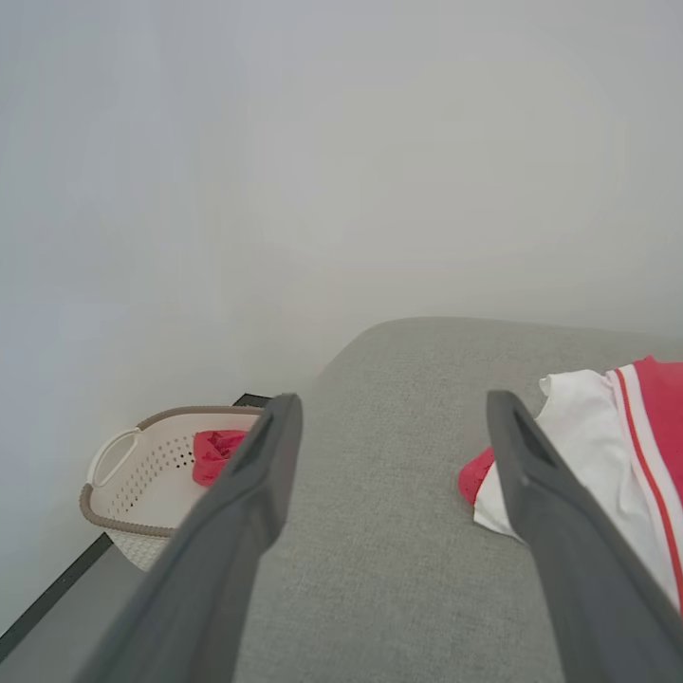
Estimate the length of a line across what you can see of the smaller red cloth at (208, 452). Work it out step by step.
Actual span ~ 8.4 cm
Edge pixels: (193, 476), (224, 430)
Apparent span = sqrt((224 - 193)**2 + (476 - 430)**2) = 55 px
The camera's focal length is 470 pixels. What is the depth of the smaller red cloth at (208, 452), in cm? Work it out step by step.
Distance from the camera = focal length * actual span / apparent span = 470 * 8.4 / 55 = 71.8 cm
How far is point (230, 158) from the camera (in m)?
0.73
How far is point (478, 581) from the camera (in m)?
0.26
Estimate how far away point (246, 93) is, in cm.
67.1
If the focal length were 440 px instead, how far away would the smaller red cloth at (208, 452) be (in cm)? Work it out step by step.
Distance from the camera = focal length * actual span / apparent span = 440 * 8.4 / 55 = 67.2 cm
